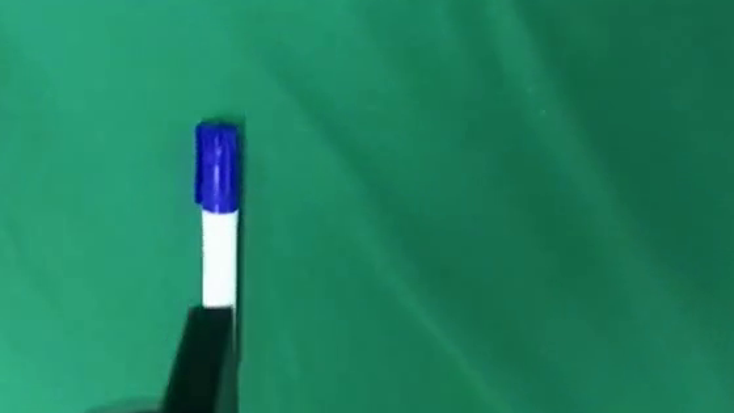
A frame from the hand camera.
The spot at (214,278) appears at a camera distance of 43.6 centimeters.
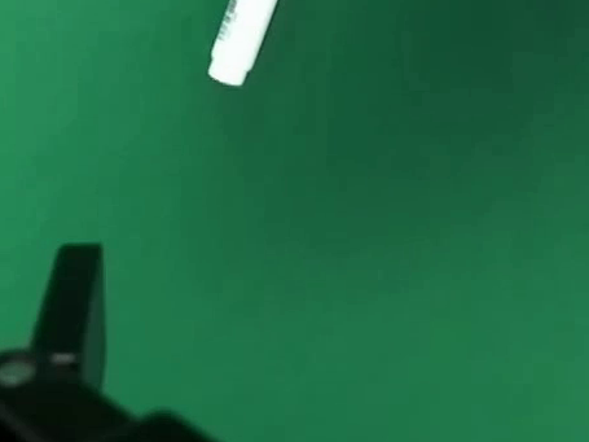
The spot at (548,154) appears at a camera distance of 36.0 centimeters.
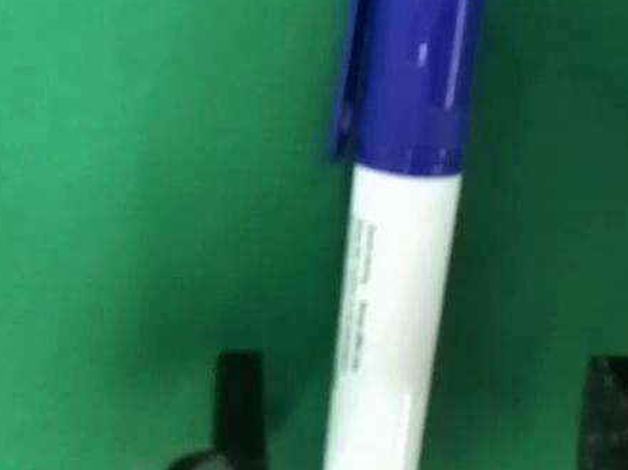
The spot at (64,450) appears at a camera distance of 17.2 centimeters.
